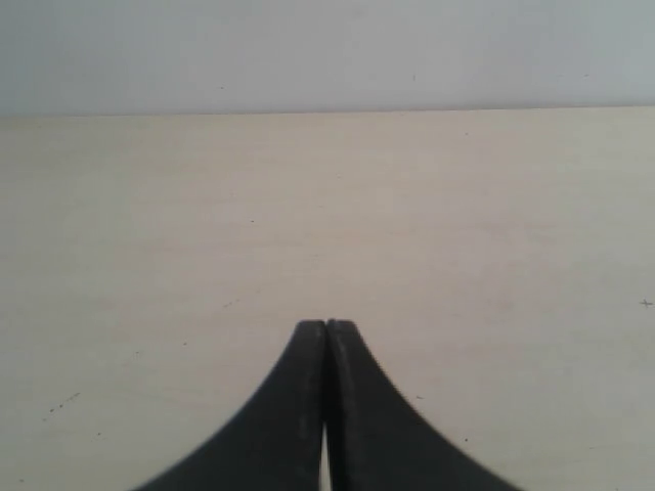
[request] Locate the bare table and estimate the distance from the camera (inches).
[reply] (308, 205), 19.7 inches
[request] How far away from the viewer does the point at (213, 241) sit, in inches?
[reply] 17.6
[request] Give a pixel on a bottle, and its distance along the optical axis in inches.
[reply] Not in view
